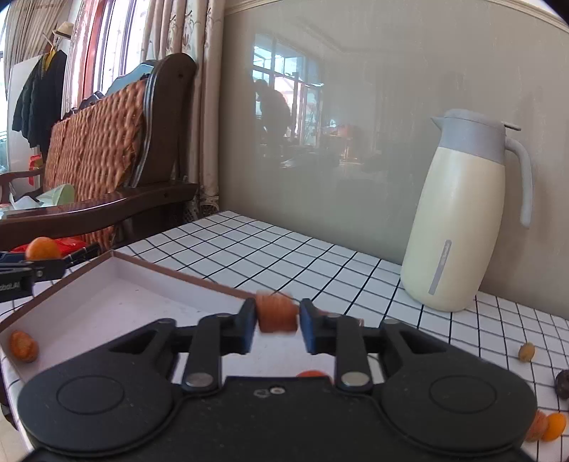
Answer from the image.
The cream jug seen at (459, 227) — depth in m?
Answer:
0.280 metres
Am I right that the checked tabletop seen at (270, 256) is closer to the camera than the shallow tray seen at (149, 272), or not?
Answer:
No
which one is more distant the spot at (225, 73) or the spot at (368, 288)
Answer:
The spot at (225, 73)
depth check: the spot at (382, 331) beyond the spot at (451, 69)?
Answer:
No
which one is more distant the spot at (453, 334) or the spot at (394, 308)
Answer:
The spot at (394, 308)
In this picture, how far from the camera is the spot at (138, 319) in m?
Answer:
0.273 metres
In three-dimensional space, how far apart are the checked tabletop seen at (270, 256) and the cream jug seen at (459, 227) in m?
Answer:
0.300 metres
